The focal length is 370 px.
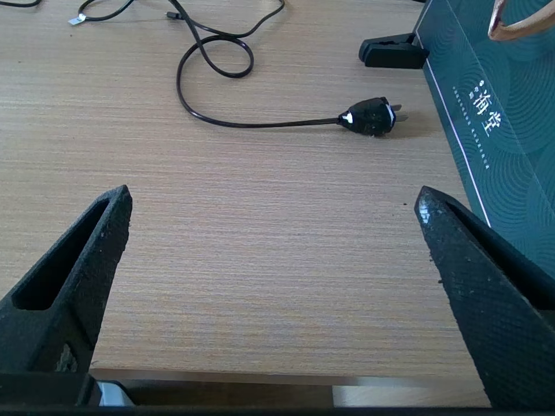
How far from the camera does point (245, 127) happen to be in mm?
349

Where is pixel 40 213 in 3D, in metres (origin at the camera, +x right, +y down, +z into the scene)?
(-0.188, 0.004, 0.278)

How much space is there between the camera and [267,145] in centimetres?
34.4

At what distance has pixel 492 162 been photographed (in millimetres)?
319

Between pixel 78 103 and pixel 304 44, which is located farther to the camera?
pixel 304 44

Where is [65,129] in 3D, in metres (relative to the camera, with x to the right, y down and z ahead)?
(-0.193, -0.071, 0.322)

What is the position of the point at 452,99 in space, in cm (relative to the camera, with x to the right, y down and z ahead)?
(16.8, -10.5, 37.3)

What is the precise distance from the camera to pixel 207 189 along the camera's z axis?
31.1cm

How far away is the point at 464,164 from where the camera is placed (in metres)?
0.35

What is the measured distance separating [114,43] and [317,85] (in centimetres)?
22.4

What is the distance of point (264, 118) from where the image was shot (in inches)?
14.15

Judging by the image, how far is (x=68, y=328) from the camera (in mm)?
71

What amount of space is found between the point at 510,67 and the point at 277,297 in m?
0.25

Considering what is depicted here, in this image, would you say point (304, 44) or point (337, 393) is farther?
point (304, 44)

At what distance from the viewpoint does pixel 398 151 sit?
36.2 cm

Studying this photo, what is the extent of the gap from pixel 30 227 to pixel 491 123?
380 millimetres

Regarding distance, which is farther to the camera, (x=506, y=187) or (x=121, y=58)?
(x=121, y=58)

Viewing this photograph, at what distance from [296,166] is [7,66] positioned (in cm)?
31.0

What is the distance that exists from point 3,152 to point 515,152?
41.7 centimetres

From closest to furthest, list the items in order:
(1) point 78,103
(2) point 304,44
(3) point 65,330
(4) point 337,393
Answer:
1. (3) point 65,330
2. (4) point 337,393
3. (1) point 78,103
4. (2) point 304,44

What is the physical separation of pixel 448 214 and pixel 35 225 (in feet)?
0.94

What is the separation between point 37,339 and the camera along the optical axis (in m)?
0.06

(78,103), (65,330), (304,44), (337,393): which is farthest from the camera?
(304,44)
